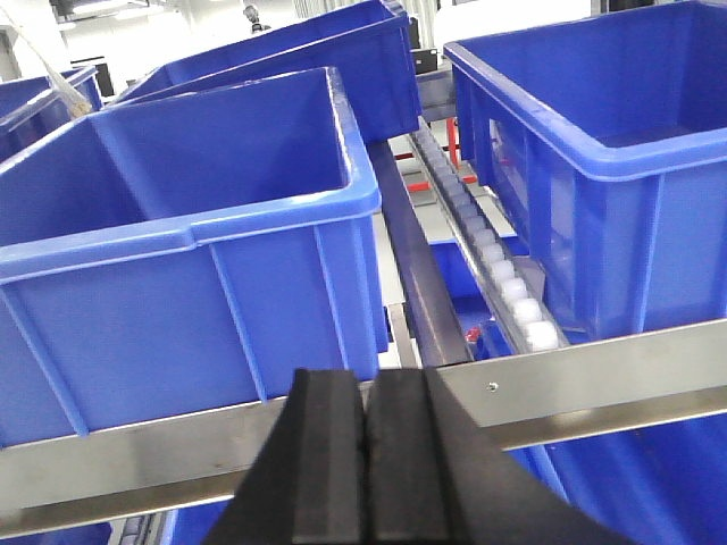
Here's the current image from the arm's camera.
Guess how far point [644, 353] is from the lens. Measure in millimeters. That's 436mm.
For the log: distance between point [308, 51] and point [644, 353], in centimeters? It comes to 61.7cm.
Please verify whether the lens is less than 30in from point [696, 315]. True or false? true
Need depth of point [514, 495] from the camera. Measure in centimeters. It's 7.5cm away.
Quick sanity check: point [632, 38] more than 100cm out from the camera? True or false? false
